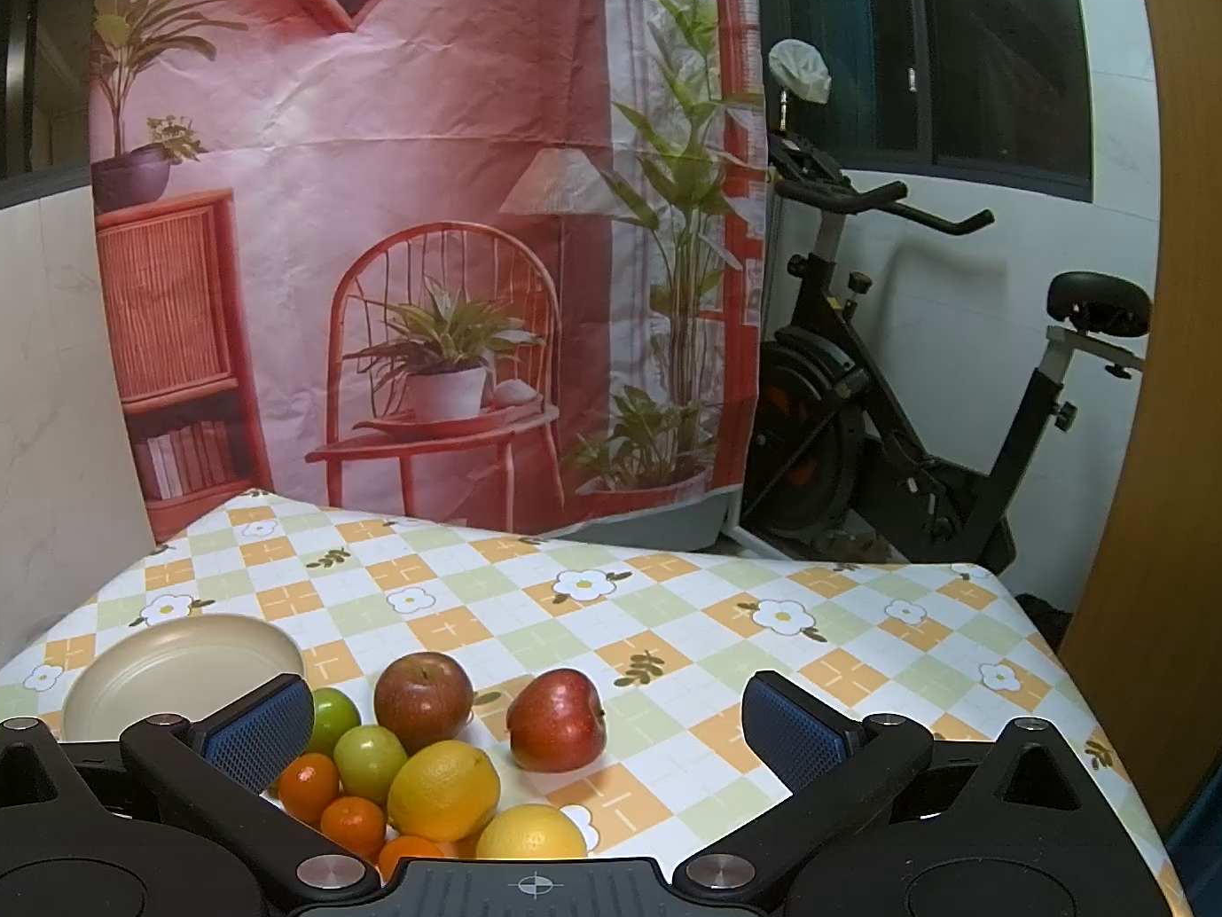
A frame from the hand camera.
If the arm slides the red apple @ x=555, y=717 to the right in the image, does that move it away from or toward the green apple @ x=368, y=756?
(A) toward (B) away from
(B) away from
From the camera's view, does putting your hand on the right side of the red apple @ x=555, y=717 and pushing move the red apple @ x=555, y=717 toward the orange @ x=353, y=820?
(A) no (B) yes
(B) yes
Which way should I slide the crop box to centre the orange @ x=353, y=820, right or left?
(A) left (B) right
(A) left
